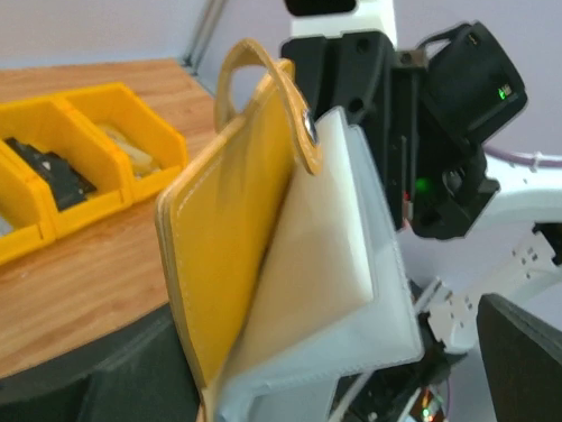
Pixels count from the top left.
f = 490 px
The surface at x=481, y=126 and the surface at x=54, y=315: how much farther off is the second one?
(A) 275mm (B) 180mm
A
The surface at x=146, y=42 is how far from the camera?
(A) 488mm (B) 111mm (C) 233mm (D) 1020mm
D
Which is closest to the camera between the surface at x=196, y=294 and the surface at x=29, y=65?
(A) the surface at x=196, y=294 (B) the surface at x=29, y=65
A
